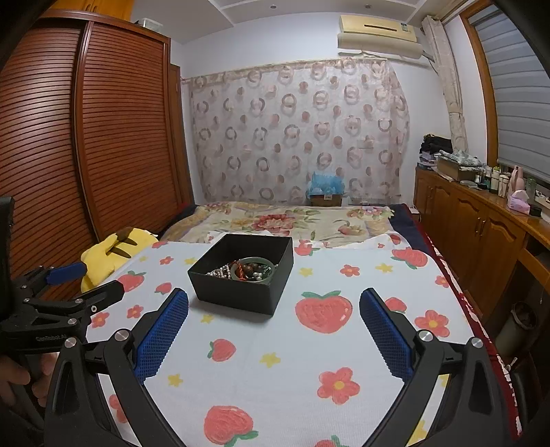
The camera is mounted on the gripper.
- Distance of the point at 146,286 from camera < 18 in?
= yes
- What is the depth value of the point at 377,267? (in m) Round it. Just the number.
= 0.34
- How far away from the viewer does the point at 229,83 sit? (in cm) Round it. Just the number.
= 178
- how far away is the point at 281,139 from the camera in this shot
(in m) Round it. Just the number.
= 1.98
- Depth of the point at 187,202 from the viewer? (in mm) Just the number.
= 1449
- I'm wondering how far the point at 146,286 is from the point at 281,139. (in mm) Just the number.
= 1955
